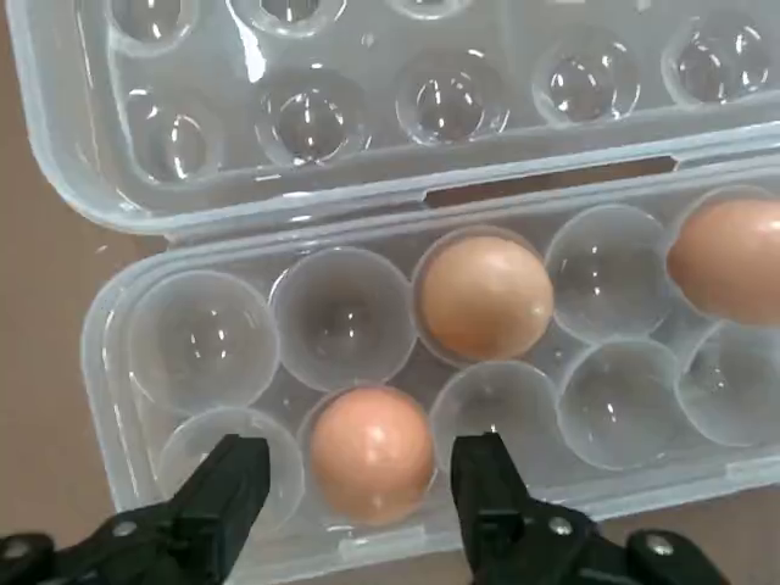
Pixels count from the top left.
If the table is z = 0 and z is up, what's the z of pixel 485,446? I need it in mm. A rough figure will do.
Around 65 mm
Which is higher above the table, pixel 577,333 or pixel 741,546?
Pixel 577,333
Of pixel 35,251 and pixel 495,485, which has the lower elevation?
Pixel 35,251
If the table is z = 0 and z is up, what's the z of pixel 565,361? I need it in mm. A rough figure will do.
Around 22 mm
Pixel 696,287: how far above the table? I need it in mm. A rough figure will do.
Around 29 mm
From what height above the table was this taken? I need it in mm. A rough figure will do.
Around 180 mm
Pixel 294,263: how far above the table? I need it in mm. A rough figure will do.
Around 21 mm
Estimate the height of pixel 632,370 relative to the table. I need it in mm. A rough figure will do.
Around 19 mm
